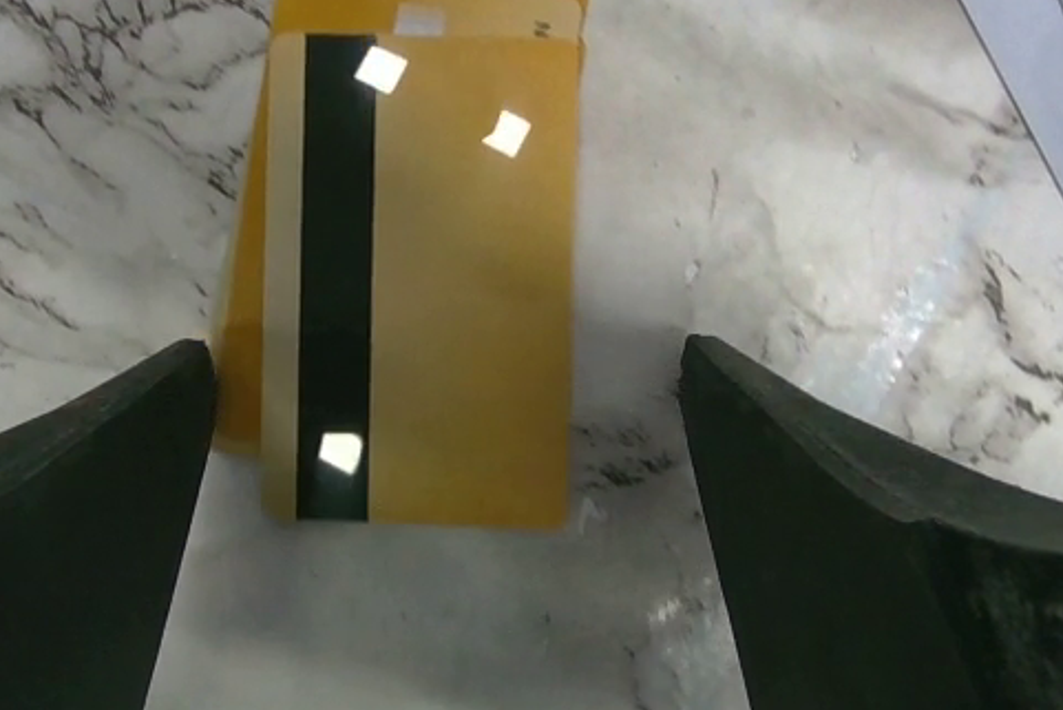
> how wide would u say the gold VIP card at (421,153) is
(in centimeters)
Roughly 5.4 centimeters.
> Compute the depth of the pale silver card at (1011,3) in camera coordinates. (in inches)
Somewhere near 5.9 inches.
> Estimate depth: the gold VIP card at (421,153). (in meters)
About 0.152 meters.
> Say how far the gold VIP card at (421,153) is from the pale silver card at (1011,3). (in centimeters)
My estimate is 10.6 centimeters.
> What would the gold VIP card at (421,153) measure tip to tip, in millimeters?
Maybe 85 millimeters.
